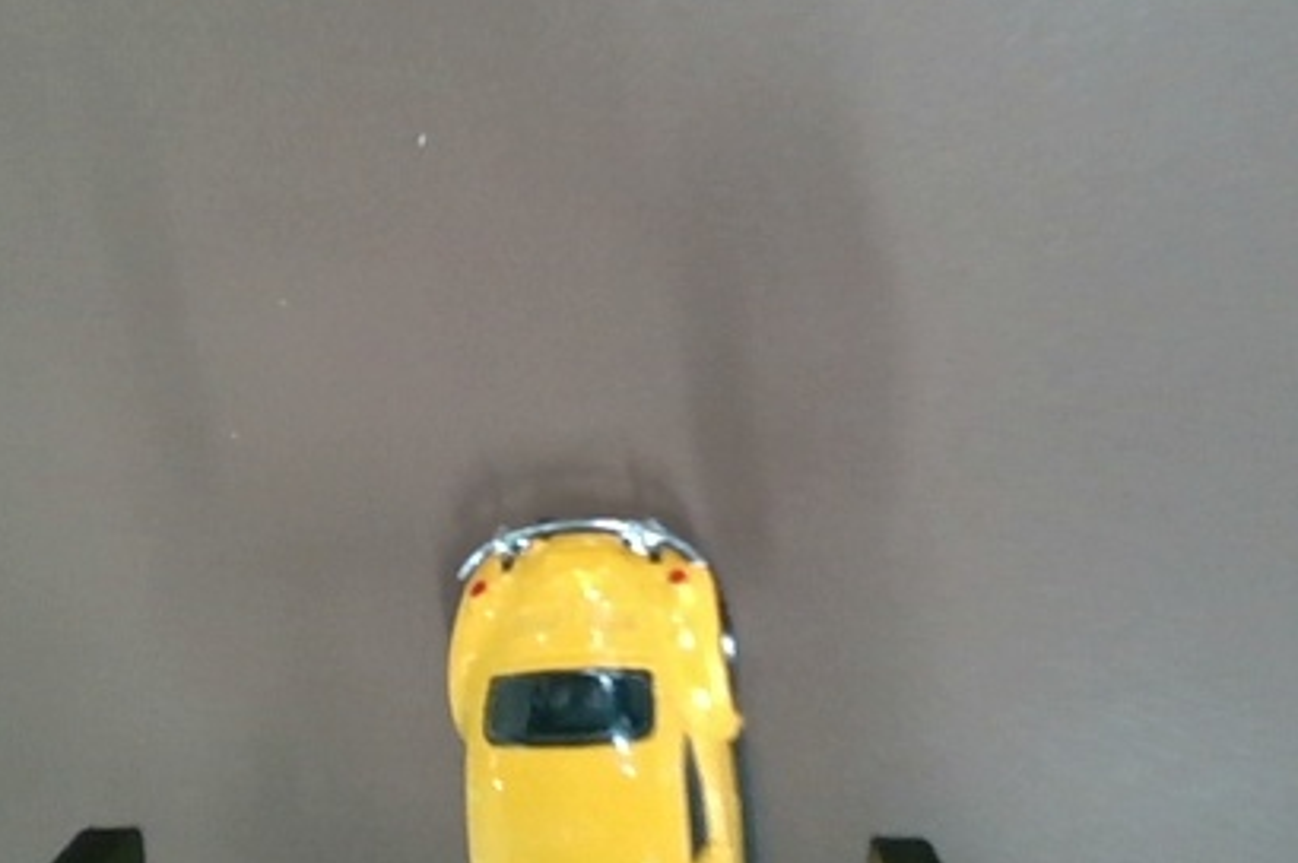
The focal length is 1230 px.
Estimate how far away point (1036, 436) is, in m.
0.195
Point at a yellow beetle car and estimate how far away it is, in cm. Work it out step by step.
Position in the image: (595, 712)
Endpoints: (471, 848), (742, 815)
Size in pixels = √((742 - 471)² + (848 - 815)²) = 273 px
Real size ≈ 4.1 cm
Distance from the camera = focal length × real size / size in pixels = 1230 × 4.1 / 273 = 18.5 cm
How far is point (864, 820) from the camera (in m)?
0.211
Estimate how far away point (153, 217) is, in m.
0.212
